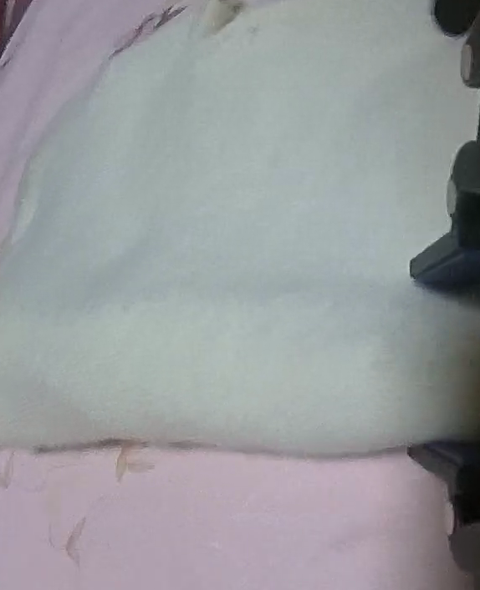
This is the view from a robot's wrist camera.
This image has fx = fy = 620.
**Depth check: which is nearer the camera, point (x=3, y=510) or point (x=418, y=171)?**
point (x=418, y=171)

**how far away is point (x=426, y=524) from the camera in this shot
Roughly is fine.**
approximately 14 cm

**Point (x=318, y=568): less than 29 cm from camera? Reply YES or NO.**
YES

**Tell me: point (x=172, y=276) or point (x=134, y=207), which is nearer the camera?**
point (x=172, y=276)

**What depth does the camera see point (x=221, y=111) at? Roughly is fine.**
approximately 22 cm

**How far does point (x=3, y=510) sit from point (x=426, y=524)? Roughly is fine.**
approximately 19 cm

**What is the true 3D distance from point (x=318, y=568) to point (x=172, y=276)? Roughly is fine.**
approximately 9 cm

